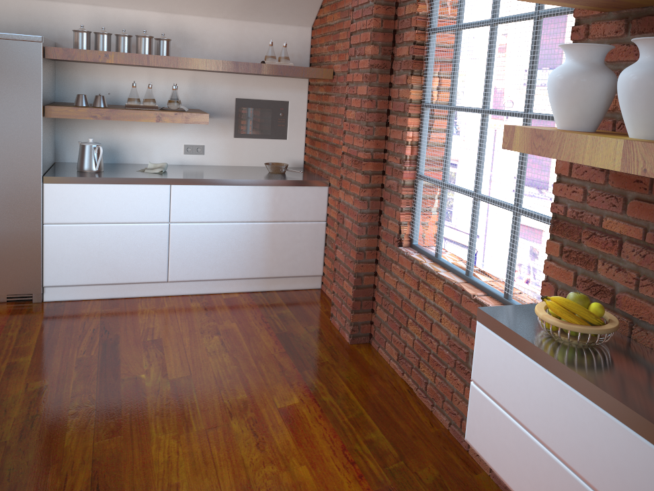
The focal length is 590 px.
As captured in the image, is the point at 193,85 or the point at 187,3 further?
the point at 193,85

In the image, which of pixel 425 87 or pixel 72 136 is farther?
pixel 72 136

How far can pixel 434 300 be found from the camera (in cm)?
302

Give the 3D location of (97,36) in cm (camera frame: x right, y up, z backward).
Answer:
(-160, 145, -398)

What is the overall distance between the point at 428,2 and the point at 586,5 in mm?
1491

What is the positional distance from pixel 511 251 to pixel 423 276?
690 mm

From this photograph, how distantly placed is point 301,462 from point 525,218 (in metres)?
5.21

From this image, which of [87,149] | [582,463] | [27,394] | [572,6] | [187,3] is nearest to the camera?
[582,463]

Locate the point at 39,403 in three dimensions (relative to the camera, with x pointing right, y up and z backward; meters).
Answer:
(-1.35, -0.74, -2.91)

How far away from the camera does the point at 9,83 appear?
366 cm

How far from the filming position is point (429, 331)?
120 inches

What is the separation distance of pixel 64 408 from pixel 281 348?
124cm

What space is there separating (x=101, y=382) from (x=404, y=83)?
2.24 m

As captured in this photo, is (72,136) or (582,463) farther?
(72,136)

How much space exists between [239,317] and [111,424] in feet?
4.53

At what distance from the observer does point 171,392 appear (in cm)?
309

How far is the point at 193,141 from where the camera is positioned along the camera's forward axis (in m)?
4.80

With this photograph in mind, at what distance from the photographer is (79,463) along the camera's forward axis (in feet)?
8.25

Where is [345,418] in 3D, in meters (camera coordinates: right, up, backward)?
(0.09, -0.82, -2.97)

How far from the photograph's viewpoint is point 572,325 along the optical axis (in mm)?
1709

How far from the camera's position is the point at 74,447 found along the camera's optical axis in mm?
2614

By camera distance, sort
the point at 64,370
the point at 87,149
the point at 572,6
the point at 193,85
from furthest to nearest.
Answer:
the point at 193,85 > the point at 87,149 > the point at 64,370 > the point at 572,6

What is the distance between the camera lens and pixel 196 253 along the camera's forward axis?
433cm
